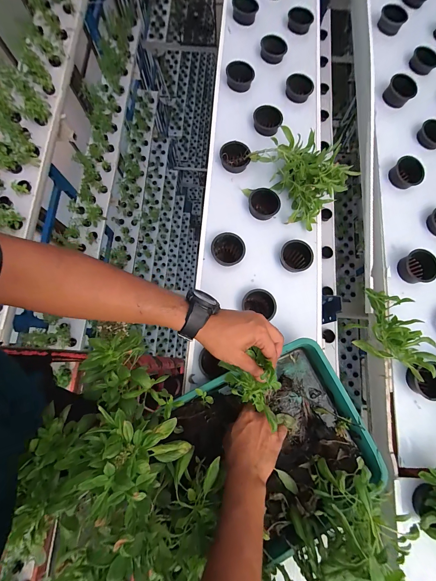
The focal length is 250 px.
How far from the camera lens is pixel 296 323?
22.67 inches

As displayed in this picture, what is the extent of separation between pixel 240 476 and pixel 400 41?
1.143 m

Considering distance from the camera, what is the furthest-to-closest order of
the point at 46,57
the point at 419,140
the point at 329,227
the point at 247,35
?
the point at 46,57
the point at 329,227
the point at 247,35
the point at 419,140

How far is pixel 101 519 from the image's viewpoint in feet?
0.995

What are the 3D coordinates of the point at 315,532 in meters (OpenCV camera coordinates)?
(0.168, 0.414, 0.408)

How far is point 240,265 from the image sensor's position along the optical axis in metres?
0.598

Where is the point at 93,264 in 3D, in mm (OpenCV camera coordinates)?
(-146, -30, 304)

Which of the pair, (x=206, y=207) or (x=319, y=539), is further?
(x=206, y=207)

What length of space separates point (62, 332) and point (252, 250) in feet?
6.833

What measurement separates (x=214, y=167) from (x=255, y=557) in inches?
28.27

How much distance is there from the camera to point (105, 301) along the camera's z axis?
30.8 centimetres

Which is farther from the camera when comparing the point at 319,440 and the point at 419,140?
the point at 419,140

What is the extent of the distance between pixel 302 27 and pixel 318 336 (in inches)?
35.25

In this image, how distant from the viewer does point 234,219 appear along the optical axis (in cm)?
61.4

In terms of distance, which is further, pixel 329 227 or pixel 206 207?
pixel 329 227

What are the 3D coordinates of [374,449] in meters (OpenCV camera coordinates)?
(0.292, 0.294, 0.444)

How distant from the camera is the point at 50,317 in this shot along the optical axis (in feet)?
7.038

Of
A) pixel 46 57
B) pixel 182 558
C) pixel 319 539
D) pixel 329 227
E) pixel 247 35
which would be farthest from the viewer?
pixel 46 57

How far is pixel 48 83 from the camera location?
1.722 metres

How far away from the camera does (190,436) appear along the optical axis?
458 mm

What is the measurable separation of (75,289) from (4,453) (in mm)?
186

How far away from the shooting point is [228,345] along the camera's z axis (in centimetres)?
33.3

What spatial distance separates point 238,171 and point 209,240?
0.674 ft
